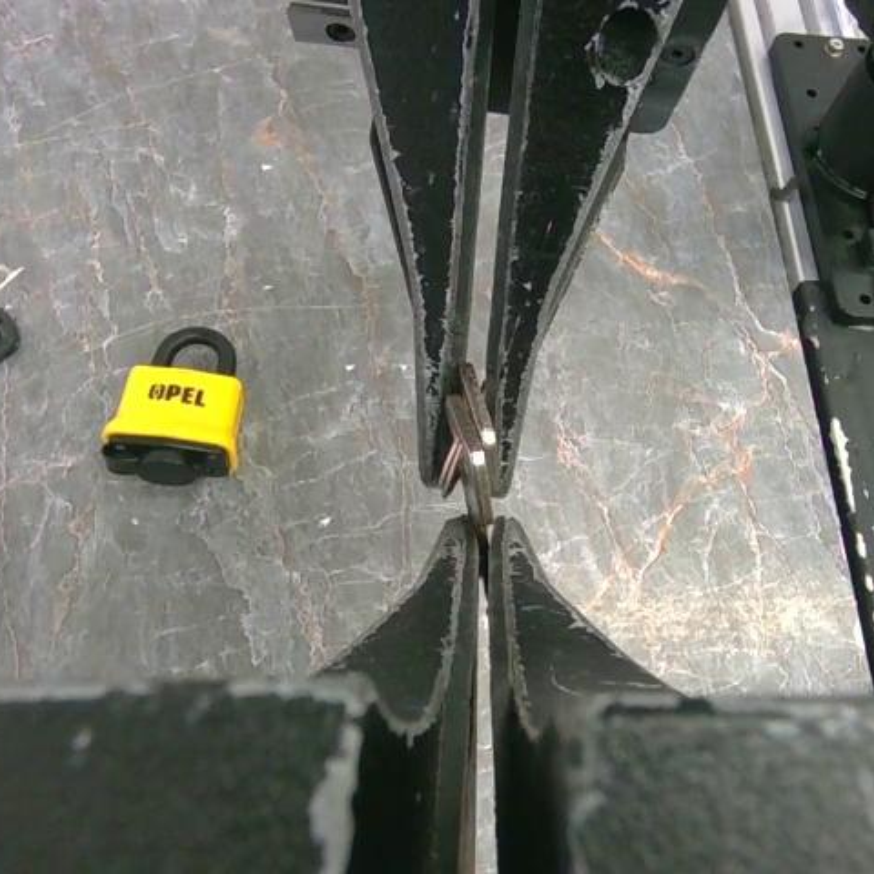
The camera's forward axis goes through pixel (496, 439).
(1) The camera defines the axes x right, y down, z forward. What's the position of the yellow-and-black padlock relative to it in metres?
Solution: [-0.125, -0.003, 0.301]
